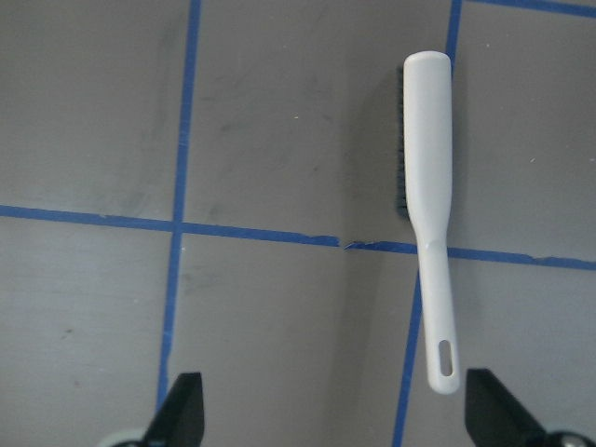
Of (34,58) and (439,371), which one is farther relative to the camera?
(34,58)

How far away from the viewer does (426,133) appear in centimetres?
35.3

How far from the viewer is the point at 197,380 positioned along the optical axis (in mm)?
129

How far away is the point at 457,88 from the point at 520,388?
0.994 ft

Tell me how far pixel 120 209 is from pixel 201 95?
0.128 m

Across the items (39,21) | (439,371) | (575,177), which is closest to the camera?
(439,371)

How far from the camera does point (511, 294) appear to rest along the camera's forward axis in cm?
42.2

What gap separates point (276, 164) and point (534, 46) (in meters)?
0.262

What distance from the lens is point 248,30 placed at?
386mm

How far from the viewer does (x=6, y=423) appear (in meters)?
0.417

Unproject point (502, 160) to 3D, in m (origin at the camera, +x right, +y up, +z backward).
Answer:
(0.192, 0.061, -0.408)

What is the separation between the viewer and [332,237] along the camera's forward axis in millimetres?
409

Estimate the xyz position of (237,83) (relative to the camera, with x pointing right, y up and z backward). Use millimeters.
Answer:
(-56, 128, -390)

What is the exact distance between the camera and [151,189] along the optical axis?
15.66 inches

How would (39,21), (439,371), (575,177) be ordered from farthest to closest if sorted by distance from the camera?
(575,177), (39,21), (439,371)

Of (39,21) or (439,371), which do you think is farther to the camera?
(39,21)

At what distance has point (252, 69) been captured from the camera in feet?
1.278

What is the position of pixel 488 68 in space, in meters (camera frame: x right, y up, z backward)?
(0.174, 0.145, -0.398)

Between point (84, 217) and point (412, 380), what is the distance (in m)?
0.351

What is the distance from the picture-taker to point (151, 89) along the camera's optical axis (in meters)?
0.388

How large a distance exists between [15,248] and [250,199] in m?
0.223

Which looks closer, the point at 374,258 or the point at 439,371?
the point at 439,371

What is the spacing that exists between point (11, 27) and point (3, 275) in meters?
0.223
